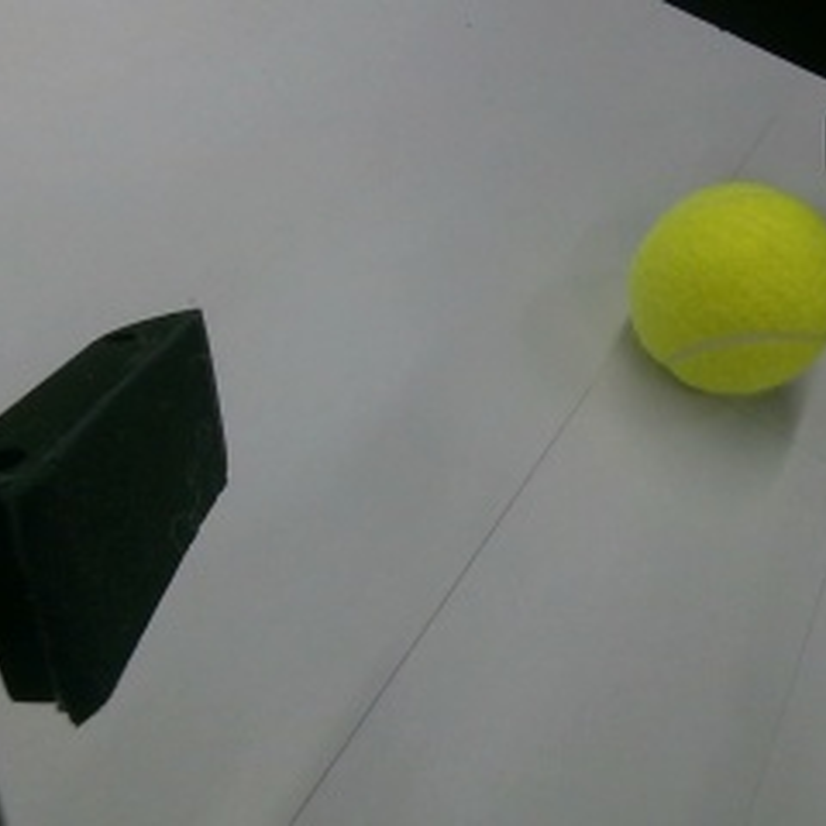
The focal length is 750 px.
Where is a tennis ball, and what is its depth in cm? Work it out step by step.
Pixel: (734, 283)
Opposite edges: (738, 184), (738, 394)
Size in pixels = 394 − 184 = 210 px
Real size ≈ 6.4 cm
Distance = focal length × real size ÷ size in pixels = 750 × 6.4 ÷ 210 = 22.9 cm
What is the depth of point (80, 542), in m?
0.068
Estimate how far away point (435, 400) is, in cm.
23.5
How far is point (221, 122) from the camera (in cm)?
28.9
